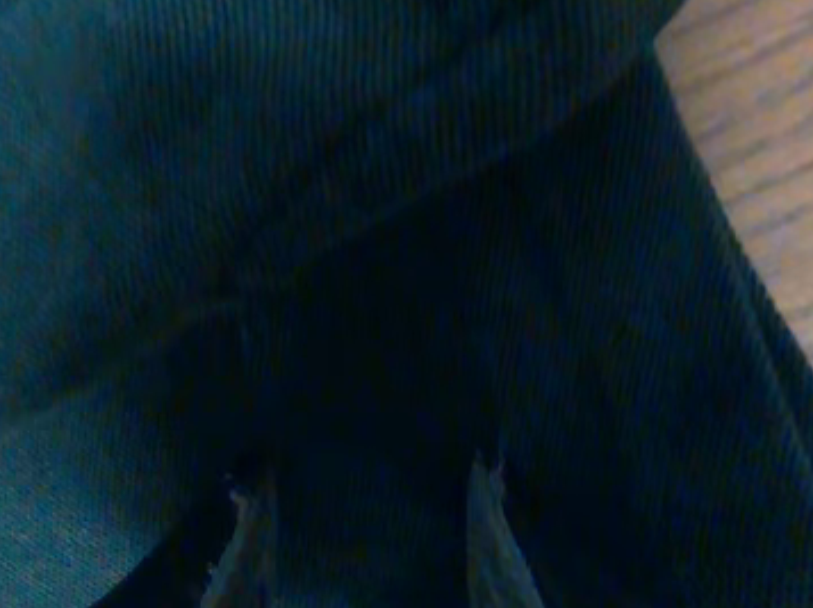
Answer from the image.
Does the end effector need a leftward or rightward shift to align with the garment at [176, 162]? left
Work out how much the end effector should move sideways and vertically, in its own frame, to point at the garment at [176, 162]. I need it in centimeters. left 2.6, up 4.0
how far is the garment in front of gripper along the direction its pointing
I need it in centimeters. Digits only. 2.0
